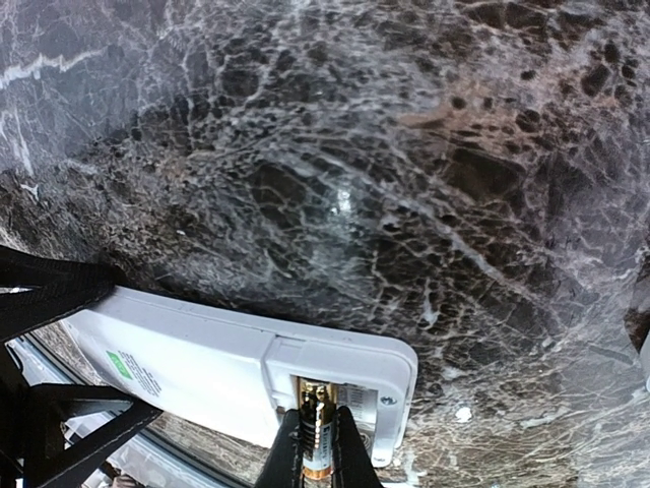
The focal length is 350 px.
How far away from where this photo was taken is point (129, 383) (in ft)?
0.382

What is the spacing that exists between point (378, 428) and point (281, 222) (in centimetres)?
6.0

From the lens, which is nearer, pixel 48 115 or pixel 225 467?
pixel 48 115

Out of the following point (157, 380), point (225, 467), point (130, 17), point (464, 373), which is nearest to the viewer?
point (130, 17)

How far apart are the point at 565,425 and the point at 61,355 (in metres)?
0.315

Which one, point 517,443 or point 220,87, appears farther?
point 517,443

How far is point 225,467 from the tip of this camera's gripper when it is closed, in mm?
158

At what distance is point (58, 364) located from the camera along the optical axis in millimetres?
240

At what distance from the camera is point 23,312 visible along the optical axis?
0.251 feet

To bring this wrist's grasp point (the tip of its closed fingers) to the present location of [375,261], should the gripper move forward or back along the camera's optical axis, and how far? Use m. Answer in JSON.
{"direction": "back", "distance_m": 0.022}

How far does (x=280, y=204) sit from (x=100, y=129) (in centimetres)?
5.6

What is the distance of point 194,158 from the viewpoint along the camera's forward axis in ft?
0.238

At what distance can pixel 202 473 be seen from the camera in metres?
0.237

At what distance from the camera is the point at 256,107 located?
62mm

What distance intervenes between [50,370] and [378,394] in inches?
13.58

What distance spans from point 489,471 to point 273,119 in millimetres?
140

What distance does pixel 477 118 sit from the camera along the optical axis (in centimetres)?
5.0

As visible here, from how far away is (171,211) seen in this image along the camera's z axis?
84 mm

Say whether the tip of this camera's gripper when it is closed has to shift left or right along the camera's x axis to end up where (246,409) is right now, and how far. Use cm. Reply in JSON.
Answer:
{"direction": "left", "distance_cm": 2.1}

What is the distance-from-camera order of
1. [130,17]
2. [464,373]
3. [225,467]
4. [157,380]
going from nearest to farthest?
[130,17]
[464,373]
[157,380]
[225,467]

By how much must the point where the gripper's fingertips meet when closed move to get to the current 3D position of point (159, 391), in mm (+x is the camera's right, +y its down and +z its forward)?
(-56, 1, 15)

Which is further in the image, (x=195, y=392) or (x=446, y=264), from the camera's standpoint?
(x=195, y=392)

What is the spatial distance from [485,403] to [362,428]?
37 millimetres

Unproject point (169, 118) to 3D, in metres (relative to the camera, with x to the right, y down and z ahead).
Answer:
(-0.033, -0.028, 0.069)

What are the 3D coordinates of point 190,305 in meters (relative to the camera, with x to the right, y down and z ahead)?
(-0.035, 0.017, 0.093)

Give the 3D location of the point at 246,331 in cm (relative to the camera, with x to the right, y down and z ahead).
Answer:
(-1.7, 2.2, 8.5)

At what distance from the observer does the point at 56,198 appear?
0.103 m
